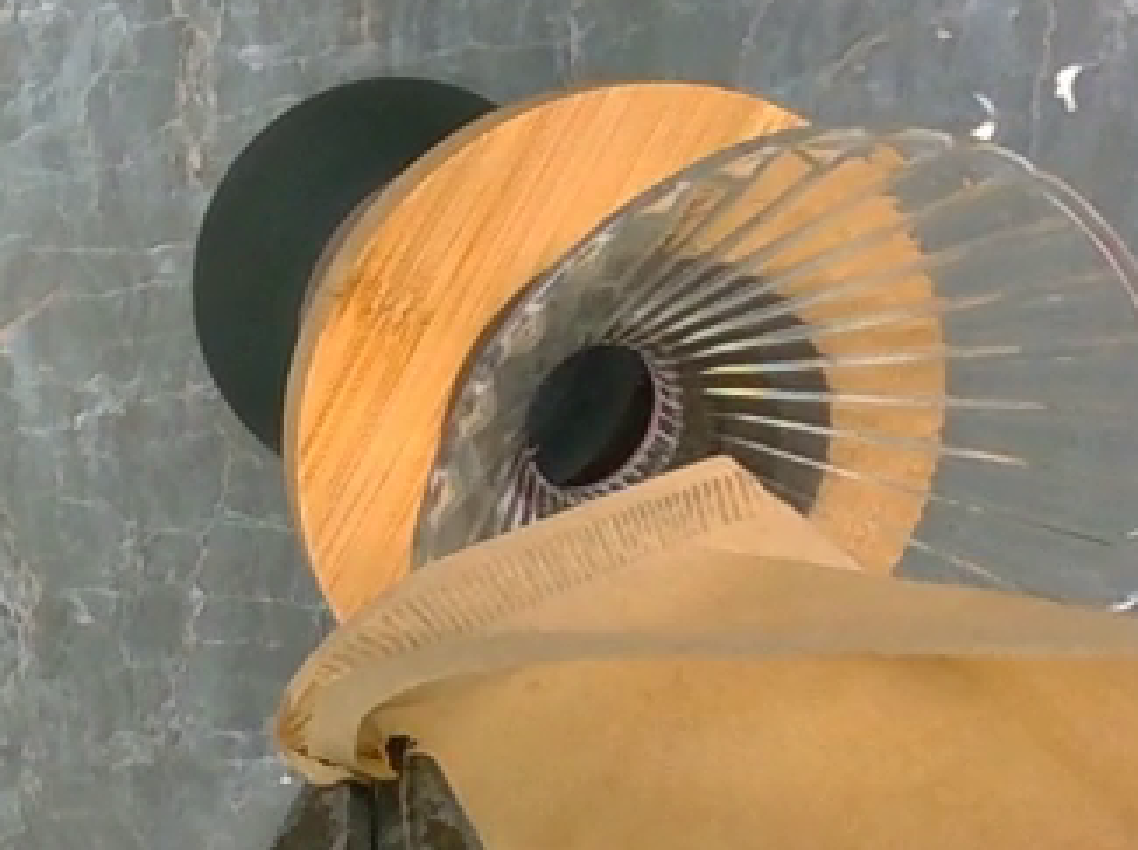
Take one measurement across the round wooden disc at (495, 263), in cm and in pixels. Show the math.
Physical span ≈ 7.2 cm
Opposite edges: (292, 494), (653, 85)
Span in the image = sqrt((653 - 292)^2 + (494 - 85)^2) = 546 px
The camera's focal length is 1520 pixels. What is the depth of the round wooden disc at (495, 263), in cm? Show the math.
Depth = focal length * physical span / span in the image = 1520 * 7.2 / 546 = 20.0 cm
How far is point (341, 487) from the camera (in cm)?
20.7
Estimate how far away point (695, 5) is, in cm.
34.2
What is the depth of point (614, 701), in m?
0.156
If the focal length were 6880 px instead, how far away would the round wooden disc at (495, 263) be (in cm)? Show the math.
Depth = focal length * physical span / span in the image = 6880 * 7.2 / 546 = 90.7 cm
